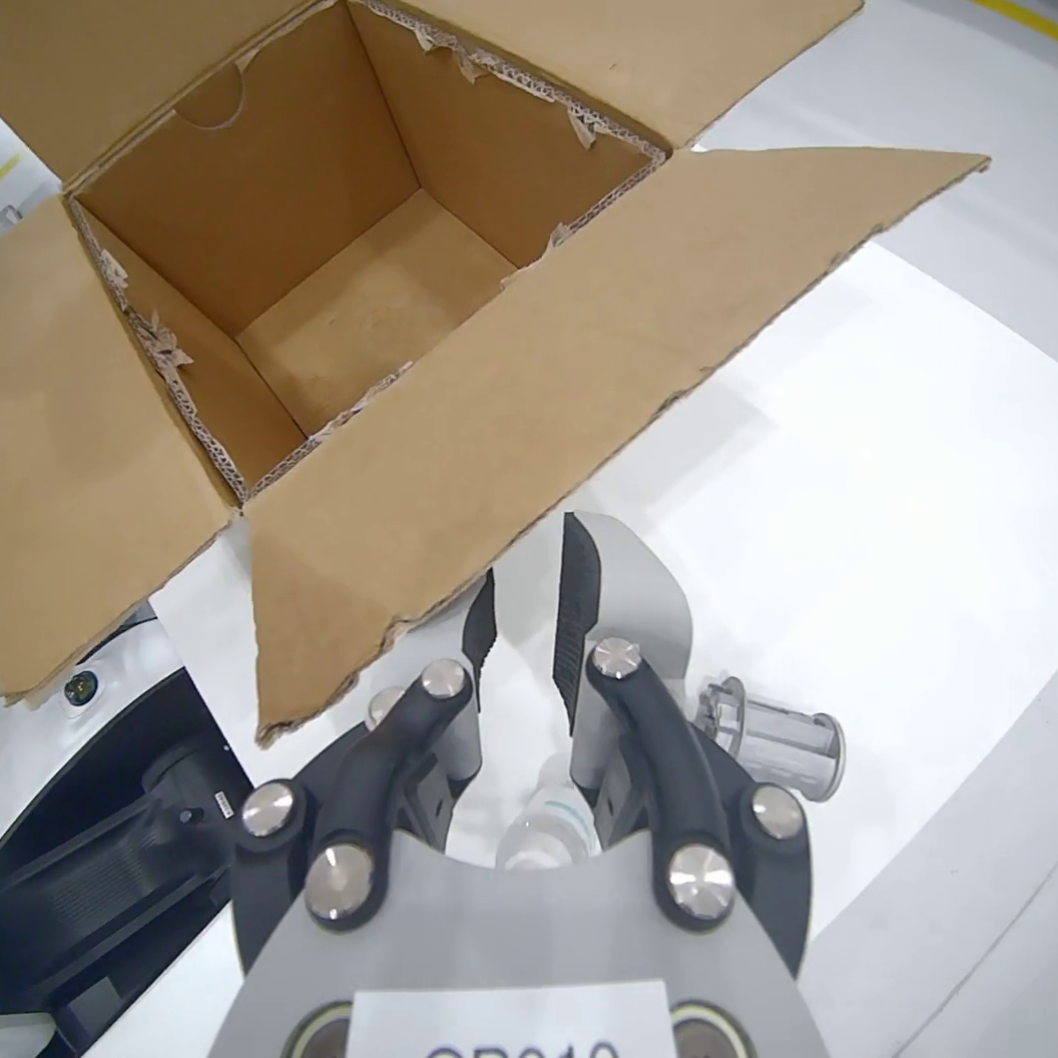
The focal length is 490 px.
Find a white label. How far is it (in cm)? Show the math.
Pixel: (573, 1019)
Opposite edges: (352, 1019), (669, 1019)
Span in pixels = 669 - 352 = 317 px
Real span: about 3.3 cm
Depth = focal length * real span / span in pixels = 490 * 3.3 / 317 = 5.1 cm
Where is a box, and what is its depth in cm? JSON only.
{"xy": [355, 277], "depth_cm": 42.0}
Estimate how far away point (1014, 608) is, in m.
0.268
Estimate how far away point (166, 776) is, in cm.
67.0
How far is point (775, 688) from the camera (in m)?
0.281
